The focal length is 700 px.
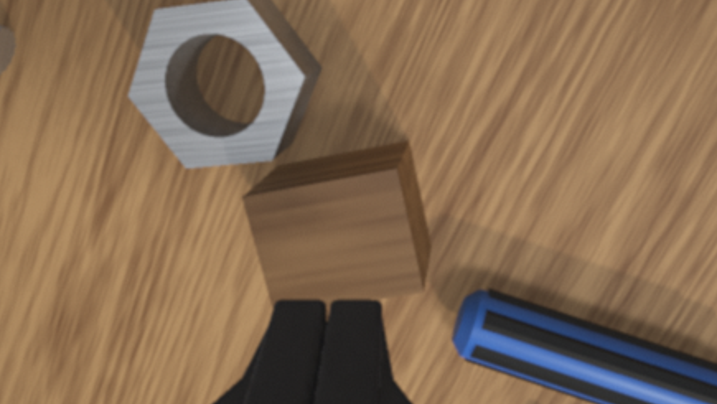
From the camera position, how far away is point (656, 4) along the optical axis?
0.17 meters

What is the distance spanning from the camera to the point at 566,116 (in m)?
0.18

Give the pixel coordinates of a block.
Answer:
(342, 226)

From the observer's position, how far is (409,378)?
206mm

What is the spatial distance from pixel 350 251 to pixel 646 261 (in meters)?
0.08

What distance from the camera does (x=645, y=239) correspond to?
184mm

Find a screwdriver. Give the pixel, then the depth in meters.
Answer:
[627, 373], 0.175 meters

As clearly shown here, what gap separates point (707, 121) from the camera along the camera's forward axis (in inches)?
6.79

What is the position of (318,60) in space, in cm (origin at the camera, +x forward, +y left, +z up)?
(18.4, 1.0, 3.7)

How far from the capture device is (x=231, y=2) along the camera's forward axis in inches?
6.40

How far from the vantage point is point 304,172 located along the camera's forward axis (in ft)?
0.58

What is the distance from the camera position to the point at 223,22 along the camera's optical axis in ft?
0.54

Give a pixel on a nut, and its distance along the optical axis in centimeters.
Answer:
(183, 98), 18.0 centimeters

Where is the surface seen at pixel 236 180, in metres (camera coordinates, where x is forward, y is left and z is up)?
(0.197, 0.034, 0.006)

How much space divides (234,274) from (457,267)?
6.4 cm
